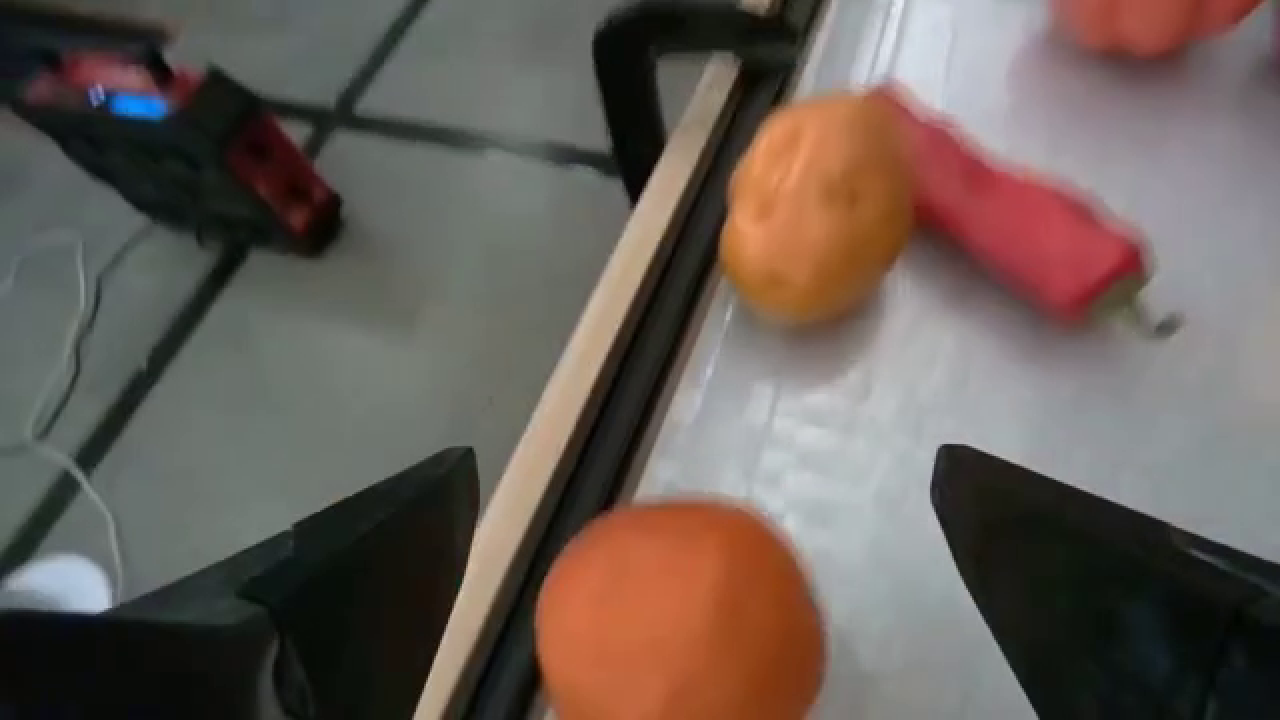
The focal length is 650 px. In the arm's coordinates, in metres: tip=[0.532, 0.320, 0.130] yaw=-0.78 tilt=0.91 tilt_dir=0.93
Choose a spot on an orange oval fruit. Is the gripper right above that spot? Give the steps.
Orange oval fruit: at (821, 201)
Where the gripper would land: (729, 567)
Gap right in the image ~ 0.038 m
Gap up in the image ~ 0.118 m
Image right, in the arm's axes = (cos(yaw), sin(yaw)) = (cos(-0.78), sin(-0.78)) = (0.711, -0.703)
Image up, in the arm's axes = (-sin(yaw), cos(yaw)) = (0.703, 0.711)
Move = gap right * image right + gap up * image up = 0.038 * (0.711, -0.703) + 0.118 * (0.703, 0.711) = (0.110, 0.057) m
Goal = tip + move = (0.532, 0.320) + (0.110, 0.057) = (0.642, 0.377) m
Distance to move = sqrt(0.110**2 + 0.057**2) = 0.124 m
Lined up (within 0.02 m)? 0.124 >= 0.02, so no
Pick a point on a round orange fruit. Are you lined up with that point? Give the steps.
Round orange fruit: at (681, 615)
Where the gripper would land: (729, 567)
Gap right in the image ~ -0.011 m
Gap up in the image ~ -0.011 m
Image right, in the arm's axes = (cos(yaw), sin(yaw)) = (cos(-0.78), sin(-0.78)) = (0.711, -0.703)
Image up, in the arm's axes = (-sin(yaw), cos(yaw)) = (0.703, 0.711)
Move = gap right * image right + gap up * image up = -0.011 * (0.711, -0.703) + (-0.011) * (0.703, 0.711) = (-0.016, 0.000) m
Goal = tip + move = (0.532, 0.320) + (-0.016, 0.000) = (0.516, 0.320) m
Distance to move = sqrt((-0.016)**2 + 0.000**2) = 0.016 m
Lined up (within 0.02 m)? 0.016 < 0.02, so yes
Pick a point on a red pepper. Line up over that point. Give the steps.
Red pepper: at (1017, 225)
Where the gripper would land: (729, 567)
Gap right in the image ~ 0.107 m
Gap up in the image ~ 0.120 m
Image right, in the arm's axes = (cos(yaw), sin(yaw)) = (cos(-0.78), sin(-0.78)) = (0.711, -0.703)
Image up, in the arm's axes = (-sin(yaw), cos(yaw)) = (0.703, 0.711)
Move = gap right * image right + gap up * image up = 0.107 * (0.711, -0.703) + 0.120 * (0.703, 0.711) = (0.160, 0.010) m
Goal = tip + move = (0.532, 0.320) + (0.160, 0.010) = (0.692, 0.330) m
Distance to move = sqrt(0.160**2 + 0.010**2) = 0.160 m
Already lined up (within 0.02 m)? 0.160 >= 0.02, so no
